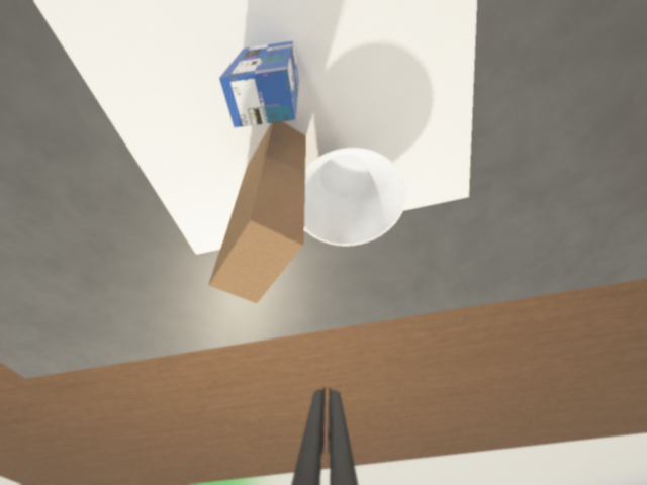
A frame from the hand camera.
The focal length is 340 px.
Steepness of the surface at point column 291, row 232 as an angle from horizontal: 89 degrees
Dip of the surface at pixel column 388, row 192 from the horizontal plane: 62 degrees
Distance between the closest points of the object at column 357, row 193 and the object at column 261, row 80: 7 centimetres
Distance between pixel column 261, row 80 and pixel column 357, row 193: 26 centimetres
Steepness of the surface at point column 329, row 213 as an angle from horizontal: 62 degrees
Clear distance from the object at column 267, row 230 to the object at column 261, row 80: 4 centimetres
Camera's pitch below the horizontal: 51 degrees
